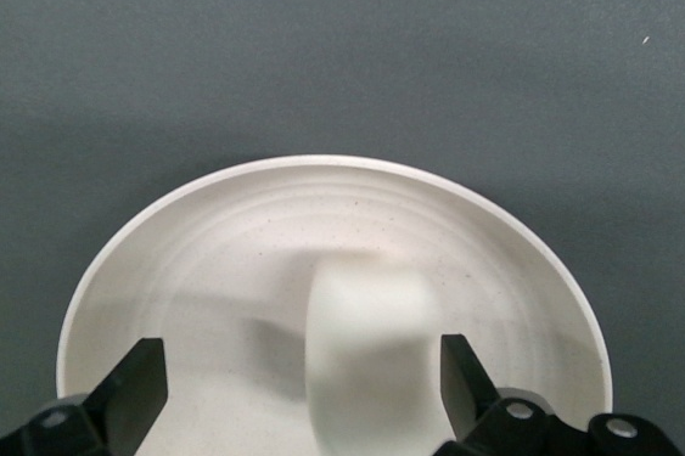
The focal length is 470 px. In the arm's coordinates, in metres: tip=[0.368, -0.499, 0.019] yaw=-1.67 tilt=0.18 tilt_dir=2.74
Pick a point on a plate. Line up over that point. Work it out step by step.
Plate: pixel (207, 274)
Spot straight below the gripper: (310, 335)
Error right in the picture ≈ -0.038 m
Error up in the picture ≈ 0.027 m
Picture right, in the arm's axes = (cos(yaw), sin(yaw)) = (cos(-1.67), sin(-1.67)) = (-0.099, -0.995)
Picture up, in the arm's axes = (-sin(yaw), cos(yaw)) = (0.995, -0.099)
Move = error right * picture right + error up * picture up = -0.038 * (-0.099, -0.995) + 0.027 * (0.995, -0.099) = (0.031, 0.035) m
Goal = tip + move = (0.368, -0.499) + (0.031, 0.035) = (0.399, -0.464) m
Distance to move = sqrt(0.031^2 + 0.035^2) = 0.047 m
Lined up already (within 0.02 m)? 0.047 >= 0.02, so no
